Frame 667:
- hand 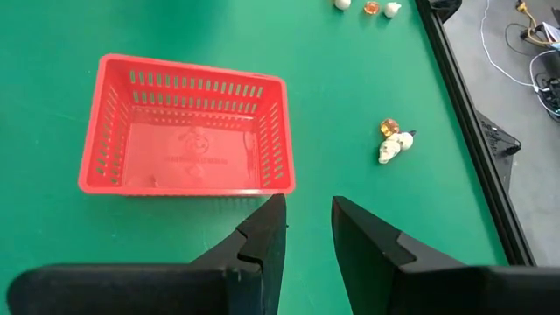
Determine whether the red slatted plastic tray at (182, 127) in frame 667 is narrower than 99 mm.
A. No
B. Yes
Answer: A
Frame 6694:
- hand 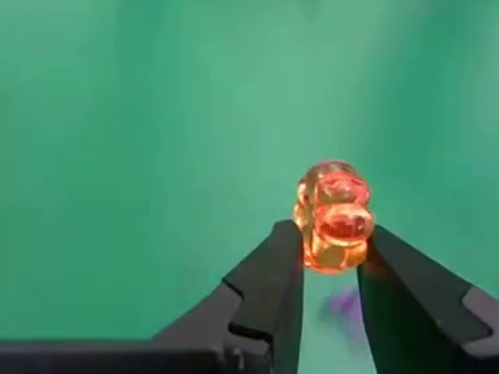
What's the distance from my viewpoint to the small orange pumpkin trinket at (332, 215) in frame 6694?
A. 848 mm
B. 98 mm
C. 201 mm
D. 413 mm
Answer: B
